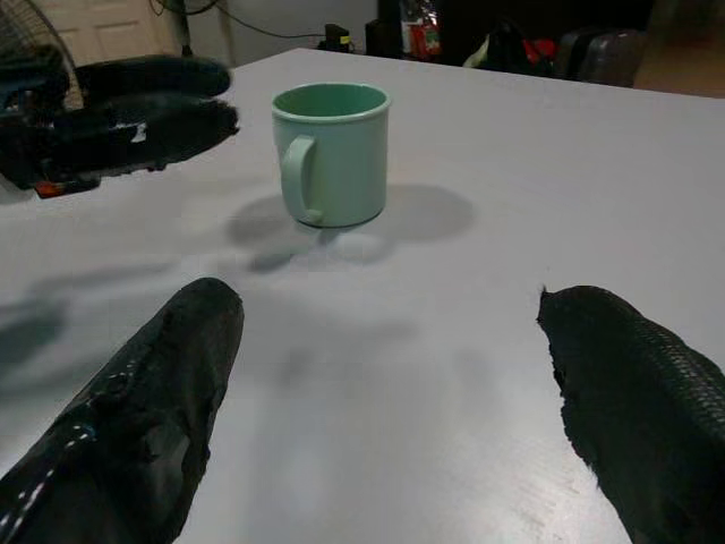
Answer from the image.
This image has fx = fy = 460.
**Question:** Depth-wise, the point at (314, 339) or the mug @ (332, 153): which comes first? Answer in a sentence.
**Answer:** Of the point at (314, 339) and the mug @ (332, 153), the camera is closer to the point at (314, 339).

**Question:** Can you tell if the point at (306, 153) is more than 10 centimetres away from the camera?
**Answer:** Yes

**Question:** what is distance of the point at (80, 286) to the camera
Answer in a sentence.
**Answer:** The point at (80, 286) has a depth from the camera of 29.3 centimetres.

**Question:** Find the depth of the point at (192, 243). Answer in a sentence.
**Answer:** In this image, the depth of the point at (192, 243) is roughly 32.8 centimetres.

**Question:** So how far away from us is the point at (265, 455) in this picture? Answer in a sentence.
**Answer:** In camera coordinates, the point at (265, 455) has a depth of 19.6 centimetres.

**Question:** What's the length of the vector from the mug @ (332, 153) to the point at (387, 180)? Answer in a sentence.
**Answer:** The vector from the mug @ (332, 153) to the point at (387, 180) has a length of 9.5 centimetres.

